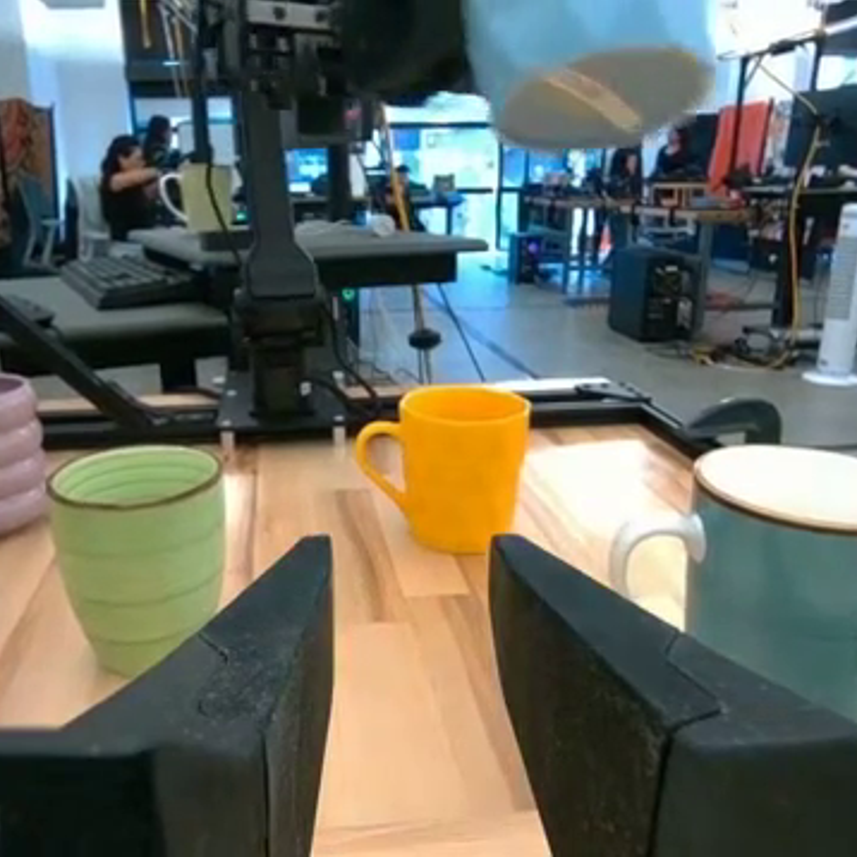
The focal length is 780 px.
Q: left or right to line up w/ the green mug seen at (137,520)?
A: Left.
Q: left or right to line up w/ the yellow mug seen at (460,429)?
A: Right.
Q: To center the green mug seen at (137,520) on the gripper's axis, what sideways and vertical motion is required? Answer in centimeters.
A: Left: 10.8 centimeters, down: 11.0 centimeters.
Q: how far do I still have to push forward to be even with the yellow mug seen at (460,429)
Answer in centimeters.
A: 37.5 centimeters.
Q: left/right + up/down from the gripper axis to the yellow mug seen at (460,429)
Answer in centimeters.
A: Right: 6.3 centimeters, down: 11.8 centimeters.
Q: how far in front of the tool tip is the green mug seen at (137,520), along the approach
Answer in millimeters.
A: 229 millimeters.
